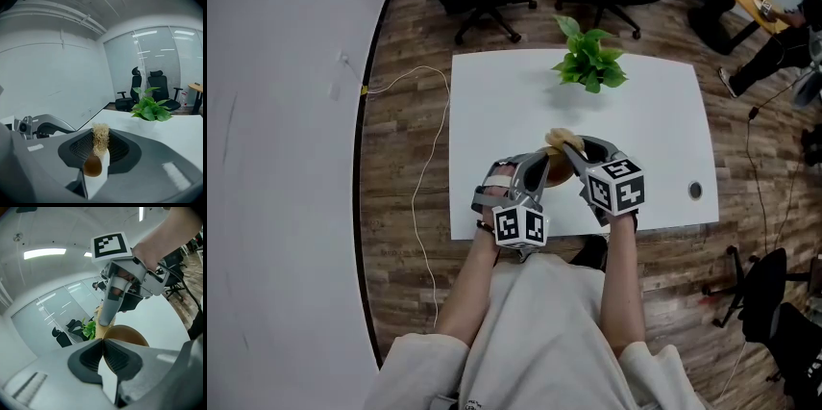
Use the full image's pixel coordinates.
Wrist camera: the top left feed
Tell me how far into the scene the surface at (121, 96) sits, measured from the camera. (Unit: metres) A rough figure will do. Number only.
2.1
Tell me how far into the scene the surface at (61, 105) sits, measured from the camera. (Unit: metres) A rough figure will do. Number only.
1.0
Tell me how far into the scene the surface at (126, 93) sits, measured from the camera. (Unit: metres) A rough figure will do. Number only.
1.9
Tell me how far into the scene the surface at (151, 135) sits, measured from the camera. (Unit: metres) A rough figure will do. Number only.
0.2
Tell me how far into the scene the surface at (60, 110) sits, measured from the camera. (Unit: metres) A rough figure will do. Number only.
1.0
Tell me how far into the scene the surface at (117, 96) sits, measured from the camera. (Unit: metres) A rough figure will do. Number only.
2.2
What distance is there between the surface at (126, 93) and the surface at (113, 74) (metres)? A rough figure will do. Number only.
0.8
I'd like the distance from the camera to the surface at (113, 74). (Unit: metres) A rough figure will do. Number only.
1.9
